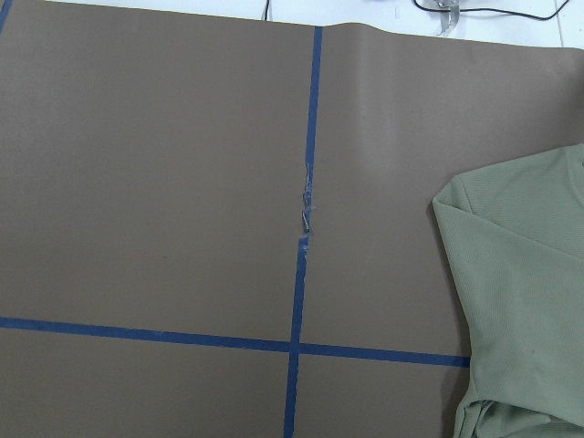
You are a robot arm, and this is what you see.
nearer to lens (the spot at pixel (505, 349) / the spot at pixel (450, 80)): the spot at pixel (505, 349)
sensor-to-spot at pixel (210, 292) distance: 43 cm
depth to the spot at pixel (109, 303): 42 cm
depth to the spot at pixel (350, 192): 47 cm
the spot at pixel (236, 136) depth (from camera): 49 cm
